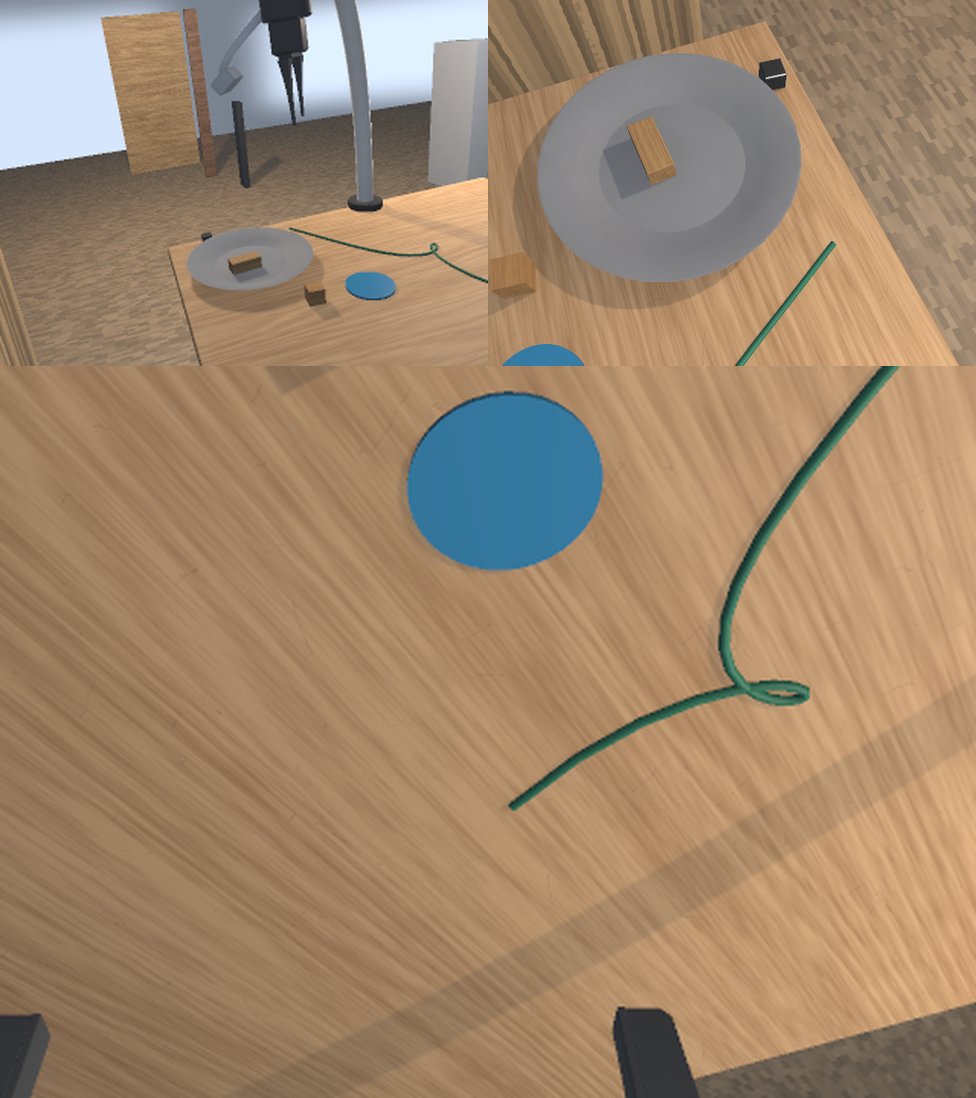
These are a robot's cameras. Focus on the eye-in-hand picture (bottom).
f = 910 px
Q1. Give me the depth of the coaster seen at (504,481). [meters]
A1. 0.416

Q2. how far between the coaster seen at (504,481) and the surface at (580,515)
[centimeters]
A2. 4.1

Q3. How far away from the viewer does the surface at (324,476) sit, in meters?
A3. 0.412

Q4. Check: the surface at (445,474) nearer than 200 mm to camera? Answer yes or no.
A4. No

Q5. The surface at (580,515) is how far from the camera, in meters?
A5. 0.432

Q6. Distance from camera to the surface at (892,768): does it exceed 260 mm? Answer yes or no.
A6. Yes

